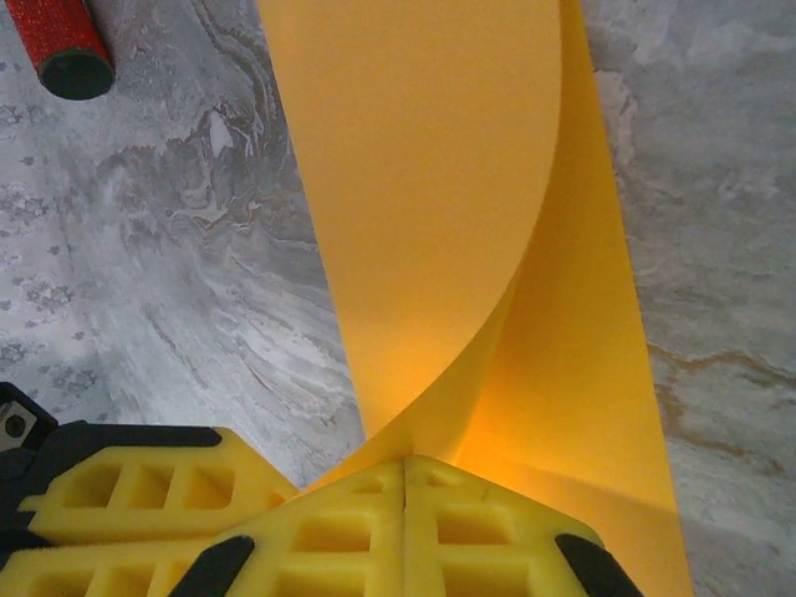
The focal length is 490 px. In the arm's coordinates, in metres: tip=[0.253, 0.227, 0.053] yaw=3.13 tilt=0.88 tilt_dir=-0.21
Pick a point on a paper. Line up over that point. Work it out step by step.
Paper: pixel (445, 121)
Spot straight below the gripper: (522, 416)
Gap right in the image ≈ -0.023 m
Gap up in the image ≈ 0.068 m
Image right, in the arm's axes = (cos(yaw), sin(yaw)) = (cos(3.13), sin(3.13)) = (-1.000, 0.012)
Image up, in the arm's axes = (-sin(yaw), cos(yaw)) = (-0.012, -1.000)
Move = gap right × image right + gap up × image up = -0.023 × (-1.000, 0.012) + 0.068 × (-0.012, -1.000) = (0.022, -0.068) m
New position = tip + move = (0.253, 0.227) + (0.022, -0.068) = (0.275, 0.159) m
Length of the move = √(0.022² + (-0.068)²) = 0.071 m
Lined up before moving (within 0.02 m)? 0.071 ≥ 0.02, so no
